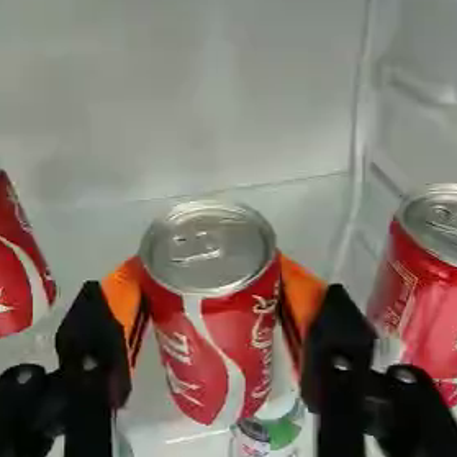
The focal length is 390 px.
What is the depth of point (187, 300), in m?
0.141
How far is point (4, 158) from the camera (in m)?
0.337
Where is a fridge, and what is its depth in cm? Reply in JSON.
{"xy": [303, 5], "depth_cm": 30.9}
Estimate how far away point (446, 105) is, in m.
0.267
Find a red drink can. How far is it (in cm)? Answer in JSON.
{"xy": [208, 254], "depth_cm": 15.2}
